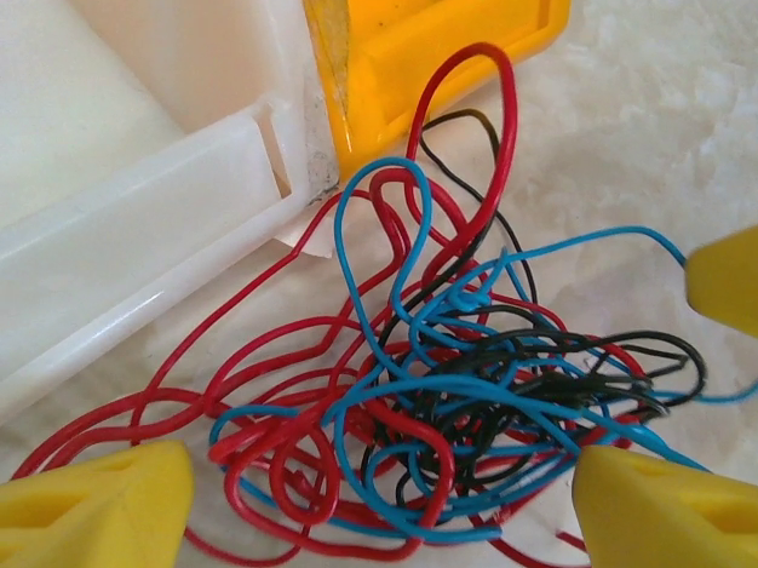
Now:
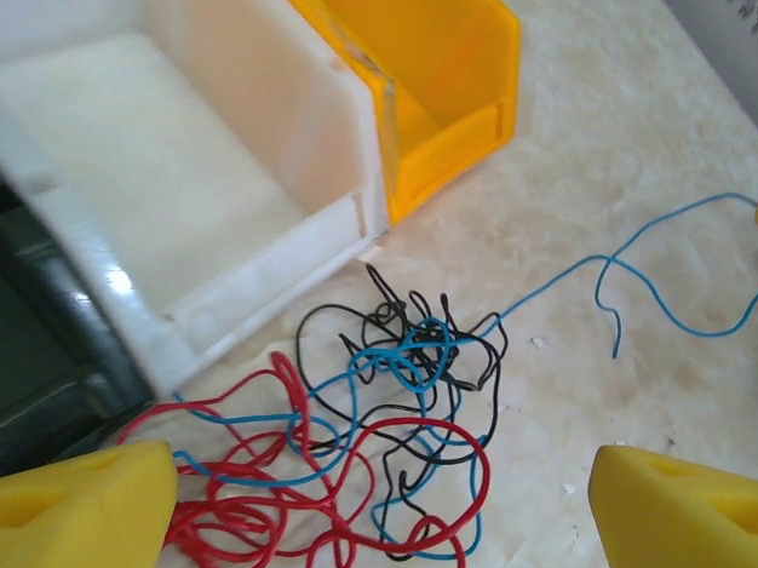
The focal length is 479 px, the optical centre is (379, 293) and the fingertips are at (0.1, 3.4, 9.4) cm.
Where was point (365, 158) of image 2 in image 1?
[271, 34]
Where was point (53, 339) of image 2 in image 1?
out of view
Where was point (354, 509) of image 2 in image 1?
out of view
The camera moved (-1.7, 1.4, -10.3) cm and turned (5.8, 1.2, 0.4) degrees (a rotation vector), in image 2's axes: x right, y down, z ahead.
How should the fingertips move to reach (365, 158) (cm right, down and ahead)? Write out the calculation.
Same point in image 1: (271, 34)
Lens distortion: small
Without the rotation = (271, 34) rotated by (-5.8, -1.2, -0.4) degrees = (264, 93)
Parallax in x = 264 − 365 = -101 px
Pixels from centre = 264 − 379 = -115 px
Depth = (focal length × move right − pixels from centre × move ahead) ÷ parallax = (479 × (-1.7) − (-115) × (-10.3)) ÷ (-101) = (-814.3 − 1184.5) ÷ (-101) = -1998.8 ÷ (-101) = 19.8 cm
Right of the camera = (x − centre x) × depth ÷ focal length = (365 − 379) × 19.8 ÷ 479 = -0.6 cm
Down from the camera = (y − centre y) × depth ÷ focal length = (158 − 293) × 19.8 ÷ 479 = -5.6 cm
Offset = (right, down, depth) − fingertips = (-0.6, -5.6, 19.8) − (0.1, 3.4, 9.4) = (-0.7, -9.0, 10.4) cm
If I closed now, would that point be between the fingertips? no
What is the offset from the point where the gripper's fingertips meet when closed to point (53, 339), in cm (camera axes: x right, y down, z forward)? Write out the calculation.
Same point in image 1: out of view, so can't triangulate
Depth by eye ≈ 13.7 cm
Right of the camera ≈ -9.5 cm
Down from the camera ≈ 1.3 cm
Offset = (right, down, depth) − fingertips = (-9.5, 1.3, 13.7) − (0.1, 3.4, 9.4) = (-9.6, -2.1, 4.3) cm
If I closed now, would that point be between the fingertips? no
